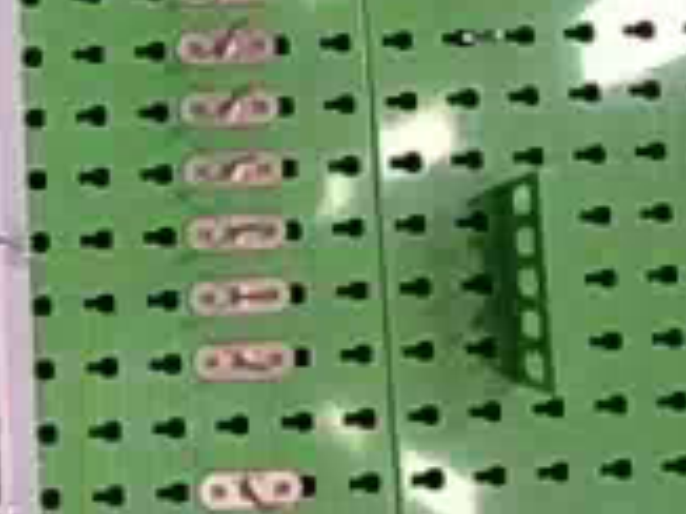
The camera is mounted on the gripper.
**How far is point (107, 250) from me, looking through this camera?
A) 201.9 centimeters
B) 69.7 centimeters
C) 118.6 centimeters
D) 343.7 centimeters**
B)

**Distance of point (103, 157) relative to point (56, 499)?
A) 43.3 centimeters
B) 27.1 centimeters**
B)

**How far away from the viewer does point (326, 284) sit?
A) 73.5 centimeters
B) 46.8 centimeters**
A)

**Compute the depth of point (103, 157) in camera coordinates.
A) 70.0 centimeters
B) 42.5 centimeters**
A)

